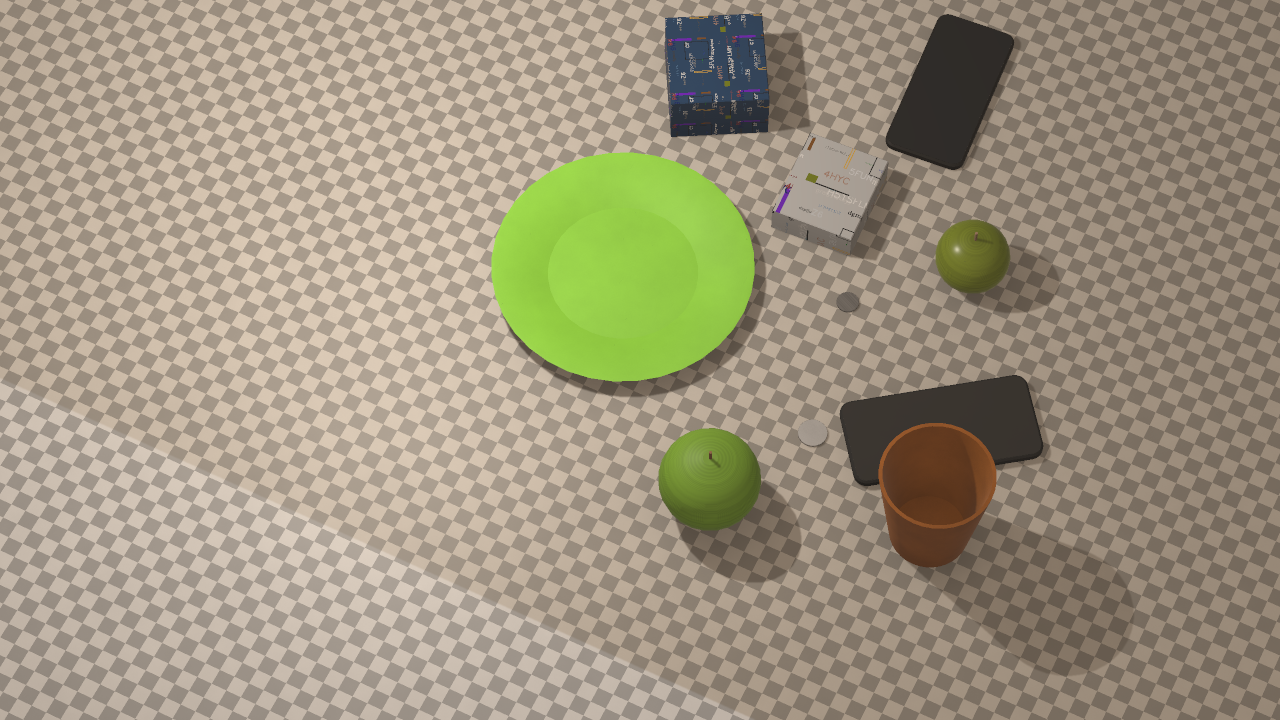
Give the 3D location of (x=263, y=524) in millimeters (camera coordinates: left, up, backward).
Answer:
(302, -132, -2874)

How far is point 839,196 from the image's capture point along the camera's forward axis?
9.786ft

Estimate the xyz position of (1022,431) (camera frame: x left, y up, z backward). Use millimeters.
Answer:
(-310, -58, -2902)

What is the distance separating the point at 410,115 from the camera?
3.056 meters

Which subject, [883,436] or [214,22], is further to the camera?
[214,22]

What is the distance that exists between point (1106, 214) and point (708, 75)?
0.354 meters

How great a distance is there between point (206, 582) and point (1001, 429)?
0.652 meters

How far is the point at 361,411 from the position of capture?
9.586 ft

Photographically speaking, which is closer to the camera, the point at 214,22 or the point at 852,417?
the point at 852,417

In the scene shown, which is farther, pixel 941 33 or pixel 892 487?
pixel 941 33

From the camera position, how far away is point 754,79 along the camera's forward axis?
300.8 centimetres

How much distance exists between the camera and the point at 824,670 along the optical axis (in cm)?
281.3

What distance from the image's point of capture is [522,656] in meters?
2.819

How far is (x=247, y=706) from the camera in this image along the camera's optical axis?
2800mm

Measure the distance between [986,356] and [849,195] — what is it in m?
0.178

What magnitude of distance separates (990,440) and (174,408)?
2.183 ft

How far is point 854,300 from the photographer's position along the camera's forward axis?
9.734 ft
